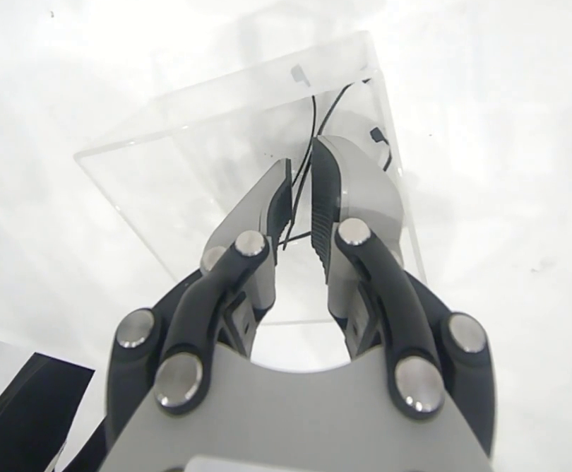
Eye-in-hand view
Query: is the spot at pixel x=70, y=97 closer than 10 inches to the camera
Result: yes
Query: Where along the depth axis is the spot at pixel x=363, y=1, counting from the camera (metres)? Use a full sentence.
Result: Seen from the camera, the spot at pixel x=363, y=1 lies at a depth of 0.083 metres.
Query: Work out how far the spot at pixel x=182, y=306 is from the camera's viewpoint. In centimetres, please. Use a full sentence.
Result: The range from the camera to the spot at pixel x=182, y=306 is 7.8 centimetres.
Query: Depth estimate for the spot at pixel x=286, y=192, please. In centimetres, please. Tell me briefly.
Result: The spot at pixel x=286, y=192 sits 10.3 centimetres from the camera.
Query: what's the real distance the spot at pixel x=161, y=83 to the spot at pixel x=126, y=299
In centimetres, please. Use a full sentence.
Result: The Euclidean distance from the spot at pixel x=161, y=83 to the spot at pixel x=126, y=299 measures 17.1 centimetres.
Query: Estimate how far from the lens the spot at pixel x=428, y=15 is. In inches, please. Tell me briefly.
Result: The depth of the spot at pixel x=428, y=15 is 3.3 inches.
